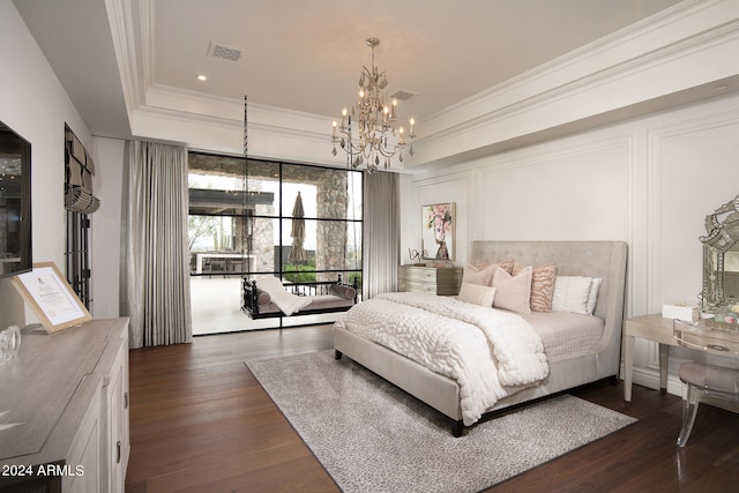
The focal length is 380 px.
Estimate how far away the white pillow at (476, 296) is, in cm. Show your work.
Endpoints: (459, 291), (494, 298)
True size ≈ 36.6 cm
Size in the image = √((494 - 459)² + (298 - 291)²) = 36 px
Depth = focal length × true size / size in the image = 380 × 36.6 / 36 = 386.3 cm
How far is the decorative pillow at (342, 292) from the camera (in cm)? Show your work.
Endpoints: (329, 290), (356, 293)
True size ≈ 34.9 cm
Size in the image = √((356 - 329)² + (293 - 290)²) = 27 px
Depth = focal length × true size / size in the image = 380 × 34.9 / 27 = 491.2 cm
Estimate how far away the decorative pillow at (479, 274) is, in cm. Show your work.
Endpoints: (463, 275), (493, 275)
True size ≈ 34.4 cm
Size in the image = 493 - 463 = 30 px
Depth = focal length × true size / size in the image = 380 × 34.4 / 30 = 435.7 cm
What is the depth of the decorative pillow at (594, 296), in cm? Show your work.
Endpoints: (598, 277), (589, 314)
True size ≈ 37.1 cm
Size in the image = √((598 - 589)² + (314 - 277)²) = 38 px
Depth = focal length × true size / size in the image = 380 × 37.1 / 38 = 371.0 cm
